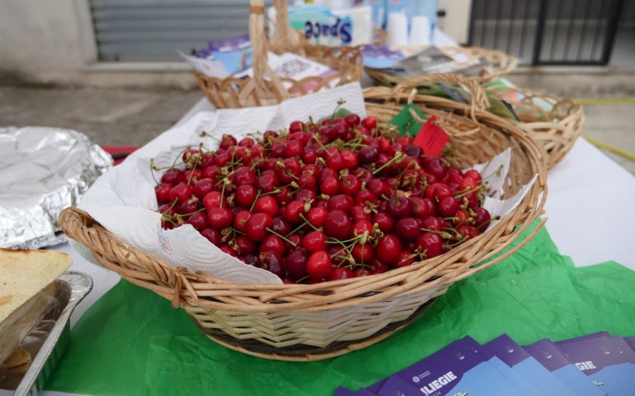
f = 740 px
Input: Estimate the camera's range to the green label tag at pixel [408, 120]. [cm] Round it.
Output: About 97 cm.
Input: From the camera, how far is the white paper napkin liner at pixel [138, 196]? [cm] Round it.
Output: About 82 cm.
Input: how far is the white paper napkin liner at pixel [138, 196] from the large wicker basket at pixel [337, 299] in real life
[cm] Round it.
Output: About 30 cm.
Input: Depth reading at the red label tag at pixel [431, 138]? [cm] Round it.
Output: About 91 cm.
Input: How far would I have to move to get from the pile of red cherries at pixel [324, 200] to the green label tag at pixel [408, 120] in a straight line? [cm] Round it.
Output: About 26 cm.
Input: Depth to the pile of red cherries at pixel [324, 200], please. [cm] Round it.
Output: About 76 cm.
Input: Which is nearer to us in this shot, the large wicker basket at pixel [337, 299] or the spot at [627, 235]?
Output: The large wicker basket at pixel [337, 299].
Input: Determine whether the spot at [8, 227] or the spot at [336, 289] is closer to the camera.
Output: The spot at [336, 289].
